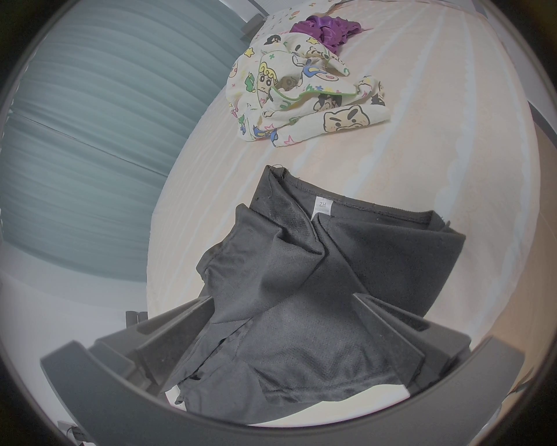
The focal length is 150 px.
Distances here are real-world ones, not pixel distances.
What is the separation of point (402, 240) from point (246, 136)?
0.943ft

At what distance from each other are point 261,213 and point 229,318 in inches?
5.16

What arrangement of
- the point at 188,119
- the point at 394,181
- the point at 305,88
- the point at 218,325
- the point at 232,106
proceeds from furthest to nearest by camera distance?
the point at 188,119 → the point at 232,106 → the point at 218,325 → the point at 305,88 → the point at 394,181

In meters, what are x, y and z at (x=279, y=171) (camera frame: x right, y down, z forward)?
(0.002, -0.062, 0.175)

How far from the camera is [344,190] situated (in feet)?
0.438

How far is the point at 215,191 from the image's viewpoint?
30.4 centimetres

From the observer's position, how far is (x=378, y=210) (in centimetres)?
10.8

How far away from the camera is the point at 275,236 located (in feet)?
0.486

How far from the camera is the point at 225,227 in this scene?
241 mm

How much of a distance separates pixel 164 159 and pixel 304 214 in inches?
62.49

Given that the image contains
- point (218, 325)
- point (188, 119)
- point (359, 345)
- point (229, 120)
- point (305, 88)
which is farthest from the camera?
point (188, 119)

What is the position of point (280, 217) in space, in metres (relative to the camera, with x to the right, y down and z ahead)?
(0.003, -0.007, 0.157)

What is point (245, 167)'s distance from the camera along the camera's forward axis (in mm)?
252

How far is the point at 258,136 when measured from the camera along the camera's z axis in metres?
0.229

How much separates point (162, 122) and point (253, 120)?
4.633ft

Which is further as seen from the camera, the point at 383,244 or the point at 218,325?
the point at 218,325

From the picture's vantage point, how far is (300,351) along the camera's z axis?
107 millimetres

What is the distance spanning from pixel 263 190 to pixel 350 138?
0.379ft

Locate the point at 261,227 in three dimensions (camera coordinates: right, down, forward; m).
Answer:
(-0.019, 0.004, 0.166)

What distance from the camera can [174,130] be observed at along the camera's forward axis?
41.30 inches

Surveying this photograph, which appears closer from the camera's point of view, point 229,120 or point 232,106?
point 232,106

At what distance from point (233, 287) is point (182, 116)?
1553mm
